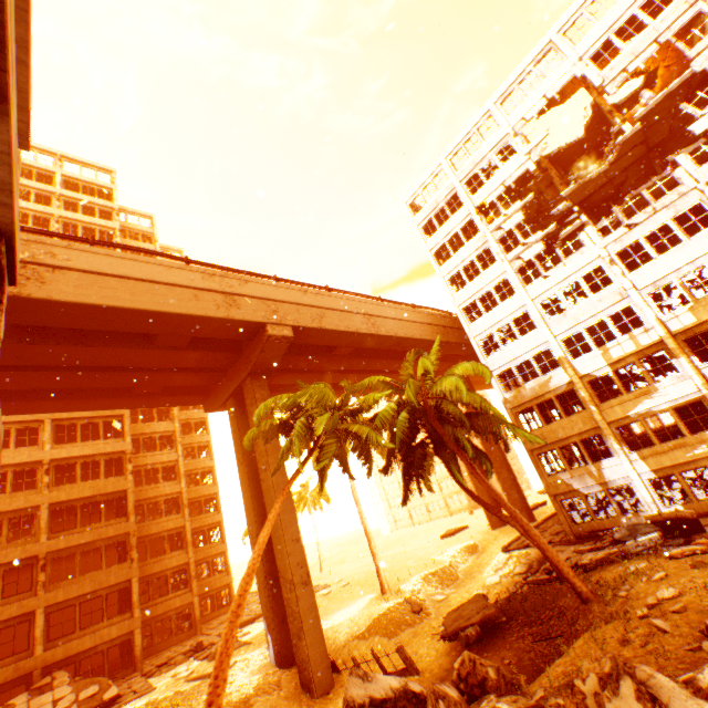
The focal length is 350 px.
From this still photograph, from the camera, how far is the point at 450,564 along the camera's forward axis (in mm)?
27938

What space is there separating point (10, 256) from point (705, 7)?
31.8 metres

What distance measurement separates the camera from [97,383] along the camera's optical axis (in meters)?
20.4

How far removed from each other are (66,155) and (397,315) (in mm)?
40224

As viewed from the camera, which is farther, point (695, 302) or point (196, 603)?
point (196, 603)

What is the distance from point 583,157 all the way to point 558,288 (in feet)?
55.6

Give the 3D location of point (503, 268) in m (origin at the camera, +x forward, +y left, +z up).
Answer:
(26.11, -11.06, 6.32)

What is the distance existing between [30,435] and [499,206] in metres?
40.4

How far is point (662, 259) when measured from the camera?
19484 millimetres

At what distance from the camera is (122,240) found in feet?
140

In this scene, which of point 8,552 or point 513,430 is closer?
point 513,430

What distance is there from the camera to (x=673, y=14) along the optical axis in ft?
63.7

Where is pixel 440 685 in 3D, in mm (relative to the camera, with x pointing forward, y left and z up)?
(5703, -1399, -5338)

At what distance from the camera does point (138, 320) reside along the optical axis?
54.6 ft

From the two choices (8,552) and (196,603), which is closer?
(8,552)

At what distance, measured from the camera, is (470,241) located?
28.4 metres

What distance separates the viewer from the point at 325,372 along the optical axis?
2961cm

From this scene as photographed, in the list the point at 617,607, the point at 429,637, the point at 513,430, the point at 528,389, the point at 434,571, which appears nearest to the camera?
the point at 617,607

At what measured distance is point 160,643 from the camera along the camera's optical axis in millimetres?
27391

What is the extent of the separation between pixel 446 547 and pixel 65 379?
110 ft

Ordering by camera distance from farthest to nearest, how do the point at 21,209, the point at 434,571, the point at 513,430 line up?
the point at 21,209 > the point at 434,571 > the point at 513,430

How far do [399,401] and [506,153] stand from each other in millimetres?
21564

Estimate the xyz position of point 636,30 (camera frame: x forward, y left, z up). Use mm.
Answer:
(22672, -18102, 20724)
